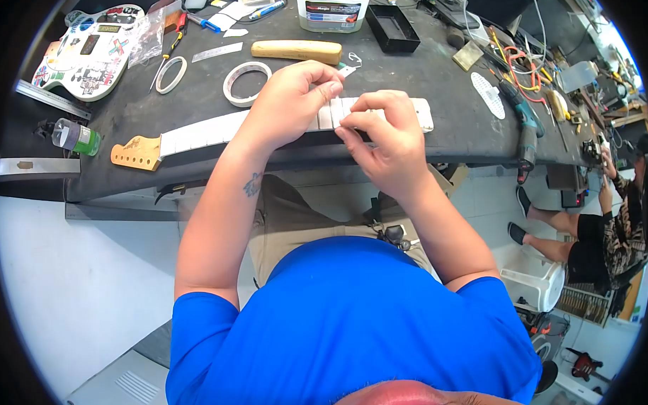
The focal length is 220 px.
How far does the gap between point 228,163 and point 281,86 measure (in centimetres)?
10.1

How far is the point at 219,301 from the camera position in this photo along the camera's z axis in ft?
0.833

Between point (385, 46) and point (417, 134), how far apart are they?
0.266 metres

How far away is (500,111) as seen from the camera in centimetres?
35.1

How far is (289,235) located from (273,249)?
0.057 m

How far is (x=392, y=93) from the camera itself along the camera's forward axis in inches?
8.25

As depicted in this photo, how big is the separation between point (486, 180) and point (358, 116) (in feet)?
4.478

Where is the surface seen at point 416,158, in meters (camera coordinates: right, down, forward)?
(0.104, -0.049, 0.227)

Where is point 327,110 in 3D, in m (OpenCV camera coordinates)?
(0.005, -0.141, 0.312)

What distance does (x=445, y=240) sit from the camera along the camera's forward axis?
0.285 m

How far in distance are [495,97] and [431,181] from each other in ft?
1.151

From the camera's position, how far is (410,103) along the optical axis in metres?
0.224

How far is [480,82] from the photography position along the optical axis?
1.151 feet

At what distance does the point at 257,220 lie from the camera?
0.558 meters

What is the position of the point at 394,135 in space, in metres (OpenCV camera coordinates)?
(0.073, -0.069, 0.209)

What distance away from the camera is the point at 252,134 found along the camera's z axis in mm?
209

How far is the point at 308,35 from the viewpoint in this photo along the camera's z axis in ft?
1.120
